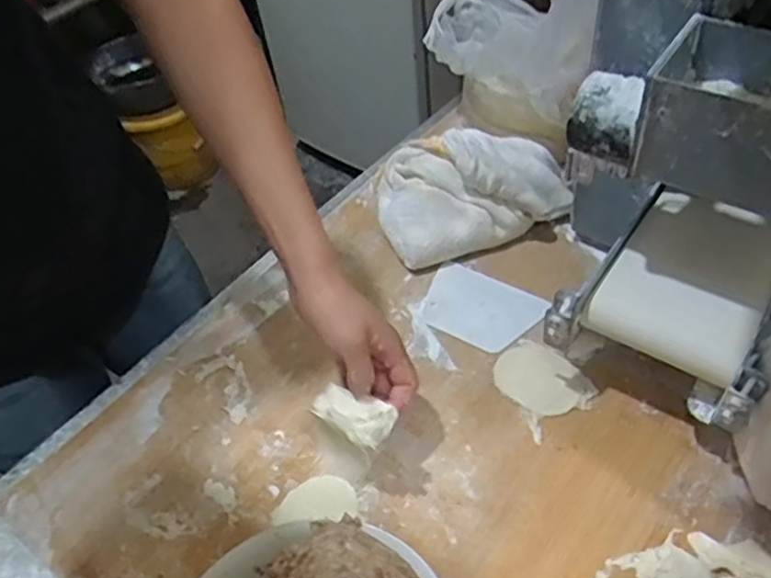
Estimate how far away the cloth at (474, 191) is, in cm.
71.6
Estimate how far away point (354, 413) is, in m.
0.526
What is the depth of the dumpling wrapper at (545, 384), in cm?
62.9
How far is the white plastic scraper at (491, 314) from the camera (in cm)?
68.3
